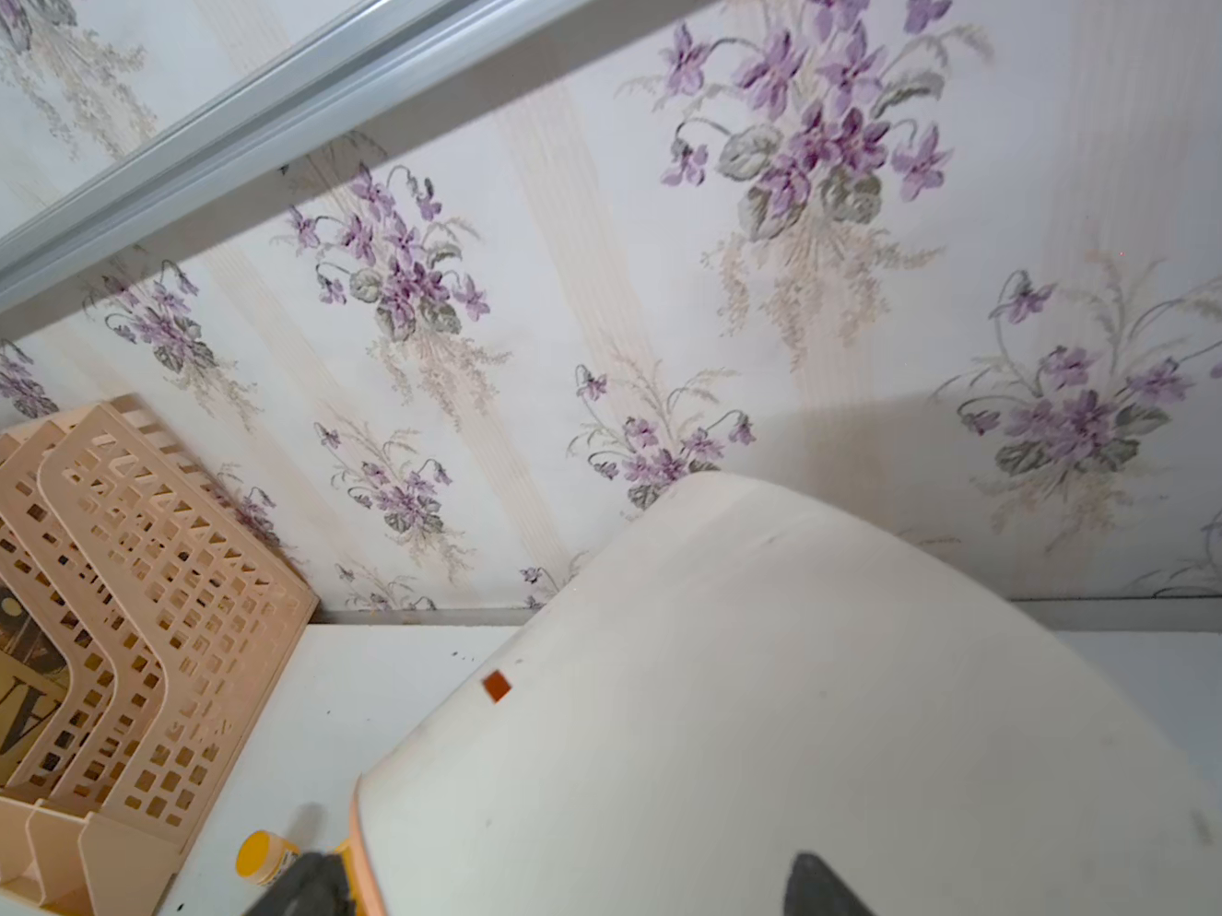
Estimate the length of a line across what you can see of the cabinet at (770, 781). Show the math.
Physical span ~ 22.1 cm
Opposite edges: (358, 781), (1202, 781)
Apparent span = 1202 - 358 = 844 px
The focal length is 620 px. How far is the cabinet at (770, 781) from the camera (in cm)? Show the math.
Depth = focal length * physical span / apparent span = 620 * 22.1 / 844 = 16.2 cm
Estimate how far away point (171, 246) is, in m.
0.406
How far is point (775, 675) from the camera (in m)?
0.161
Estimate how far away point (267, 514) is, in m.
0.606
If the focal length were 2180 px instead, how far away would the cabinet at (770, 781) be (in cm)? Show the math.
Depth = focal length * physical span / apparent span = 2180 * 22.1 / 844 = 57.1 cm
